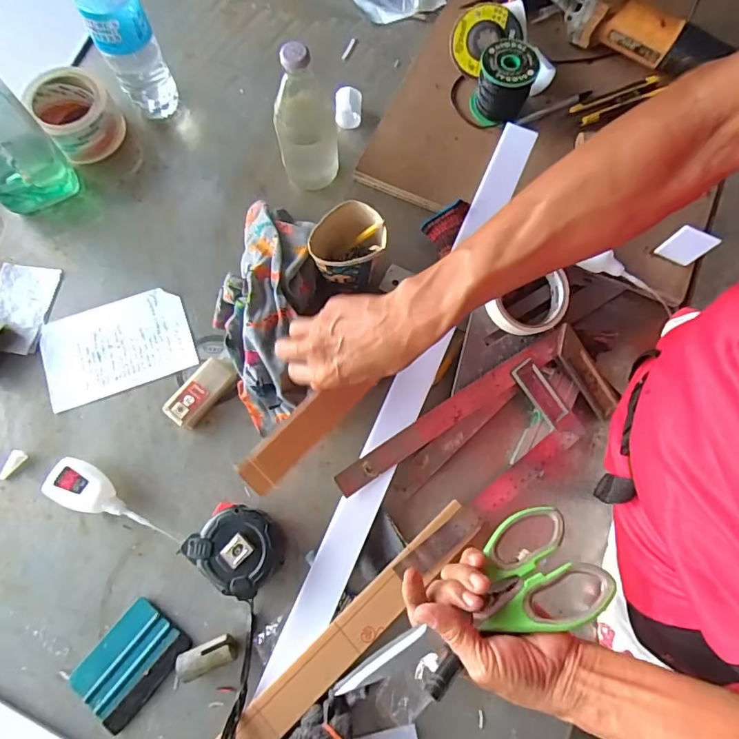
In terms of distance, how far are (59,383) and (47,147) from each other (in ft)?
0.906

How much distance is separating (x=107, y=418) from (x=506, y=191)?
0.526 meters

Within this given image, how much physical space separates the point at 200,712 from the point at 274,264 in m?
0.444

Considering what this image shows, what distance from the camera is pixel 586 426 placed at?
0.548 metres

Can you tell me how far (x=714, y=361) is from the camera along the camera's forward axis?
0.321m

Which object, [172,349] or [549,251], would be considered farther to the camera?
[172,349]

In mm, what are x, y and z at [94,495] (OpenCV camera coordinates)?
(-277, 128, 499)

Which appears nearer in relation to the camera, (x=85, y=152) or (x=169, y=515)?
(x=169, y=515)

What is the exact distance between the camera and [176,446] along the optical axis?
54.1 centimetres

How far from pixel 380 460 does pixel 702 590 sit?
0.287 m

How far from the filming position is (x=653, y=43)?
2.050 feet

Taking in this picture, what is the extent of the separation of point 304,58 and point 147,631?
0.572m

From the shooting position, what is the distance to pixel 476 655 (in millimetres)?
362

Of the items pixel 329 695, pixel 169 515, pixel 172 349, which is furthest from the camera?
pixel 172 349

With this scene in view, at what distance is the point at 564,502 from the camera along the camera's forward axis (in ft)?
1.754

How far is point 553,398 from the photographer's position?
53.5 cm

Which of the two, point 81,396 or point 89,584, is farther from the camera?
point 81,396

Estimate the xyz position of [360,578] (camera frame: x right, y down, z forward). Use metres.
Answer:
(-0.009, 0.210, 0.497)

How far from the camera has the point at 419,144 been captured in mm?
623

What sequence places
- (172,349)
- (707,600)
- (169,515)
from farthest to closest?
(172,349), (169,515), (707,600)

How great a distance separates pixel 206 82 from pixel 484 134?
383 millimetres

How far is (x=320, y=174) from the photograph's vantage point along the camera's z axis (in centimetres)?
60.8

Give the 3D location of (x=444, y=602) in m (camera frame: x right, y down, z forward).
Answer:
(0.059, 0.183, 0.389)
